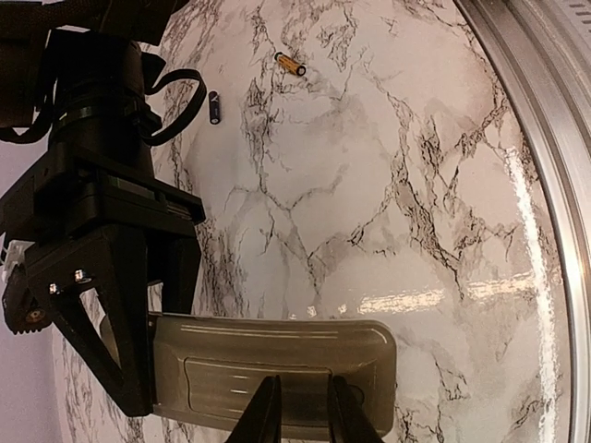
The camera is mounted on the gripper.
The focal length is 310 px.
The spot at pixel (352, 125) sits 227 mm from the camera.
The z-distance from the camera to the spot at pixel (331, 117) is 239 mm.
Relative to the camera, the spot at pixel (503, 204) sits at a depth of 164 mm.
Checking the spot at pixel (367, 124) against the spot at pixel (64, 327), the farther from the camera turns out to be the spot at pixel (367, 124).
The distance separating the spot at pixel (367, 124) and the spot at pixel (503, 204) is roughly 114 mm.
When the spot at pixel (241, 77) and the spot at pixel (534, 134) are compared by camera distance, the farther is the spot at pixel (241, 77).
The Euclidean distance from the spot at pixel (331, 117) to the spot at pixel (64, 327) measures 227 mm.
